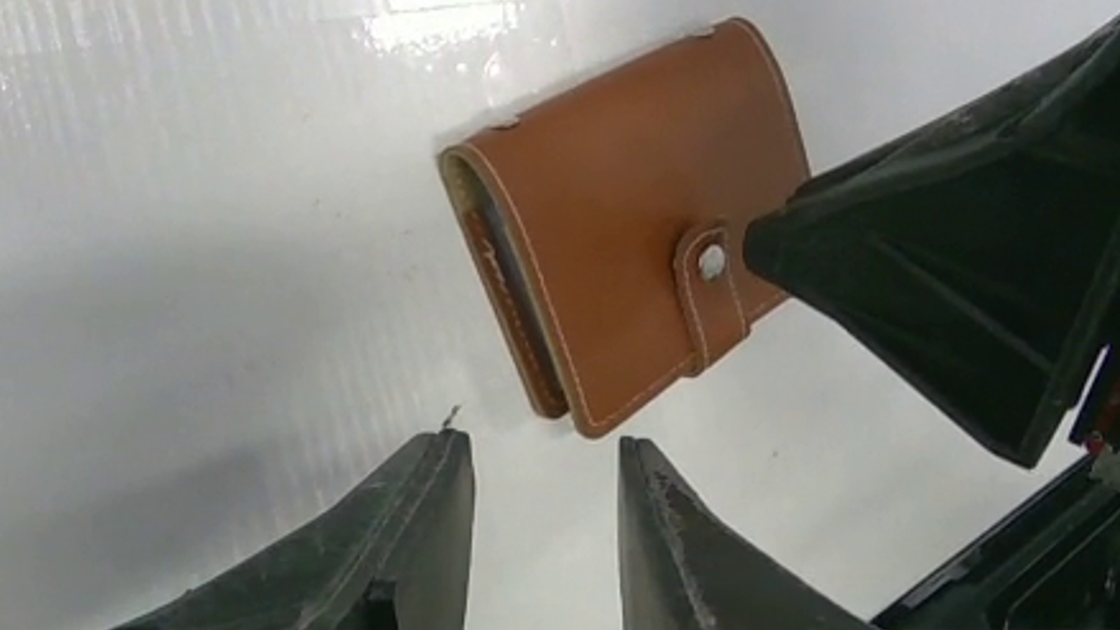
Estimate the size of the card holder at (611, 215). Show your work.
Actual size: about 7.9 cm
Edges: (587, 80), (711, 363)
Size in pixels = sqrt((711 - 587)^2 + (363 - 80)^2) = 309 px
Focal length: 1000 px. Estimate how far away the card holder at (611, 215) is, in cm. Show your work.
Depth = focal length * actual size / size in pixels = 1000 * 7.9 / 309 = 25.6 cm
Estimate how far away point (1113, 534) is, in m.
0.429
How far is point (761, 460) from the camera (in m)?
0.303
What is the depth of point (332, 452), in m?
0.218
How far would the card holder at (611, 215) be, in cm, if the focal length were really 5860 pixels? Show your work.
Depth = focal length * actual size / size in pixels = 5860 * 7.9 / 309 = 149.8 cm
